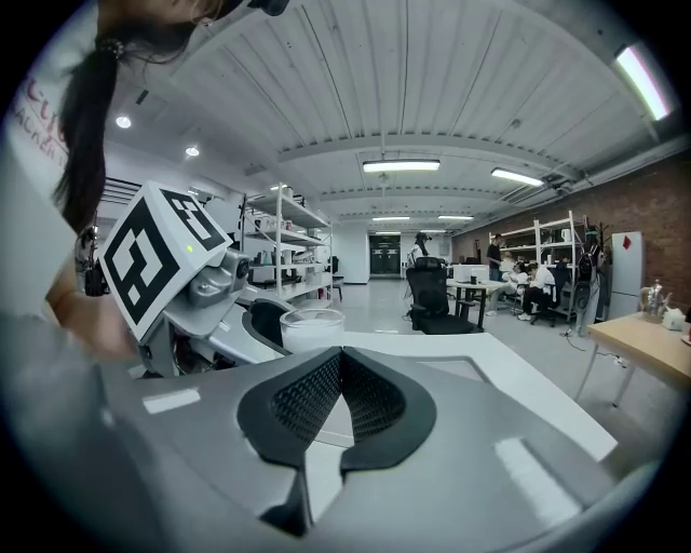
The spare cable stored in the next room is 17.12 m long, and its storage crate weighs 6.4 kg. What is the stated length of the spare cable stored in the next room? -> The spare cable is stated to be 17.12 m long.
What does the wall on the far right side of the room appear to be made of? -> The wall appears to be made of brick.
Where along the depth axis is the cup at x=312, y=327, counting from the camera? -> The image puts the cup at x=312, y=327 at a depth of 12 centimeters.
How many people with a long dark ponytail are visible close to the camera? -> One person
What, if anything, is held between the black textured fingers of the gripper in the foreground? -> Nothing
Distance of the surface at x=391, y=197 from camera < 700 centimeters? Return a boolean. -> true
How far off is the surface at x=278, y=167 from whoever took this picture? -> The surface at x=278, y=167 sits 223 centimeters from the camera.
